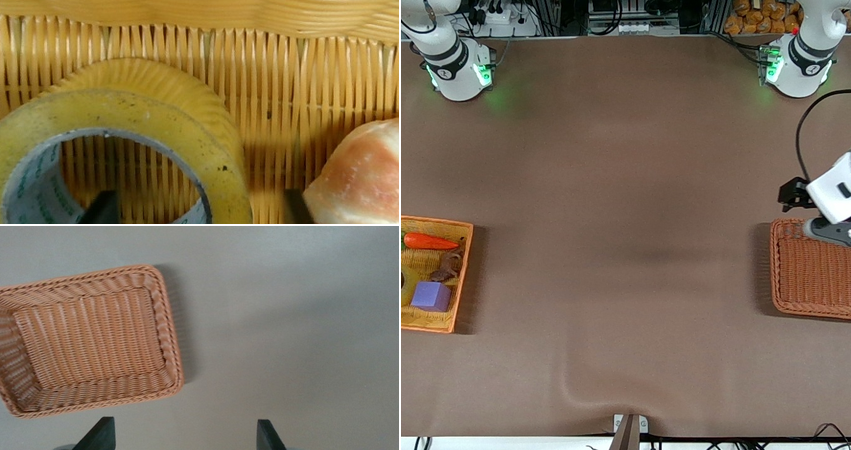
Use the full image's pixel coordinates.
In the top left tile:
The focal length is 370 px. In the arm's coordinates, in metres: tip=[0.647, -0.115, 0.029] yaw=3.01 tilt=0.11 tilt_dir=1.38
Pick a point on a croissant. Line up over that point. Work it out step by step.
Croissant: at (391, 182)
Spot straight below the gripper: (201, 202)
Gap right in the image ≈ 0.078 m
Gap up in the image ≈ 0.016 m
Image right, in the arm's axes = (cos(yaw), sin(yaw)) = (cos(3.01), sin(3.01)) = (-0.991, 0.131)
Image up, in the arm's axes = (-sin(yaw), cos(yaw)) = (-0.131, -0.991)
Move = gap right × image right + gap up × image up = 0.078 × (-0.991, 0.131) + 0.016 × (-0.131, -0.991) = (-0.079, -0.006) m
Target = tip + move = (0.647, -0.115) + (-0.079, -0.006) = (0.568, -0.121) m
Distance to move = √((-0.079)² + (-0.006)²) = 0.079 m
Lined up to begin with (within 0.02 m)? 0.079 ≥ 0.02, so no
